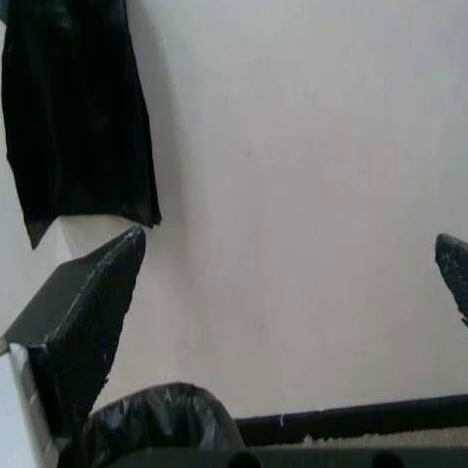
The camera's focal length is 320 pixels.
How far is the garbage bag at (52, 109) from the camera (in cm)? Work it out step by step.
Real size ≈ 18.0 cm
Opposite edges: (4, 118), (142, 93)
Apparent size = √((142 − 4)² + (118 − 93)²) = 140 px
Distance = focal length × real size / apparent size = 320 × 18.0 / 140 = 41.1 cm
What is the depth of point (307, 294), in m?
0.55
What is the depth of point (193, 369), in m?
0.61
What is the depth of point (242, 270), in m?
0.56
